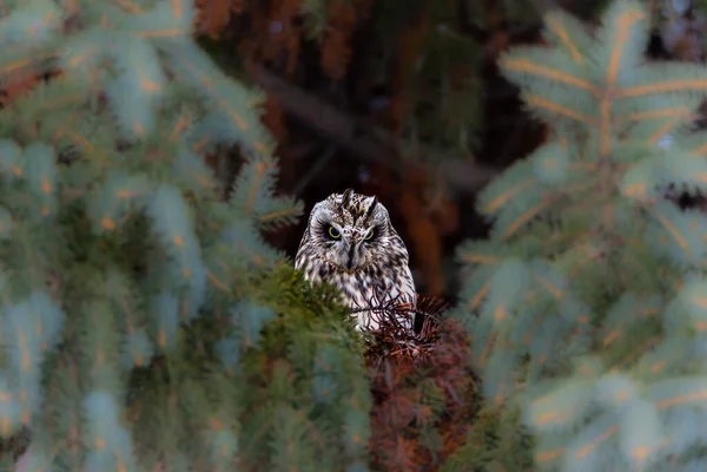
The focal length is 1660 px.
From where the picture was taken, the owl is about 1.86 m away.
